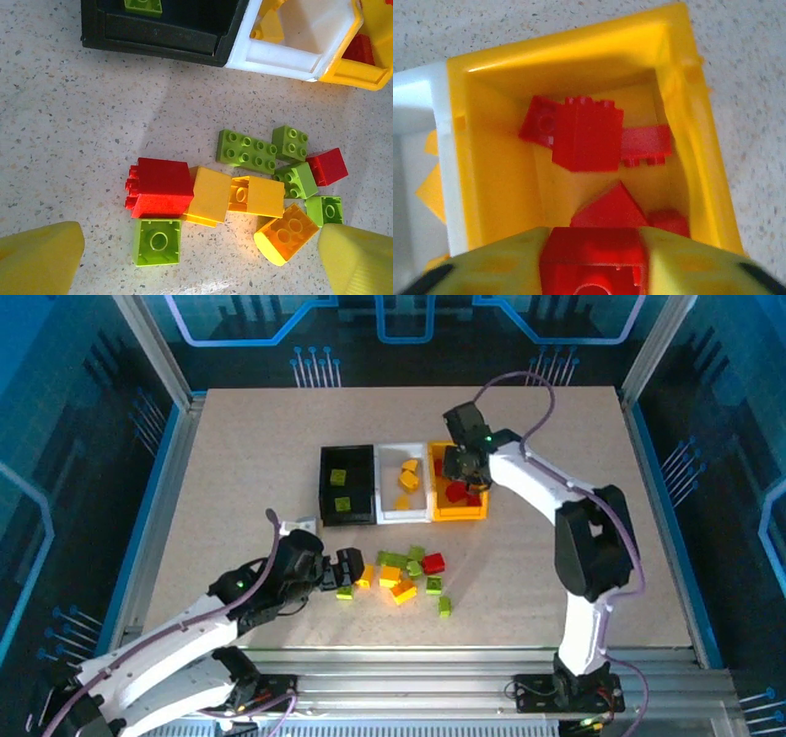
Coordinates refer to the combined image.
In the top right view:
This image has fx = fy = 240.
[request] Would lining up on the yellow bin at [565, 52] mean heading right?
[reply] no
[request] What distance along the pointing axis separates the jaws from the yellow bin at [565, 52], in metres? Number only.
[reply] 0.057
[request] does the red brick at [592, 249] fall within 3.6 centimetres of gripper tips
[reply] yes
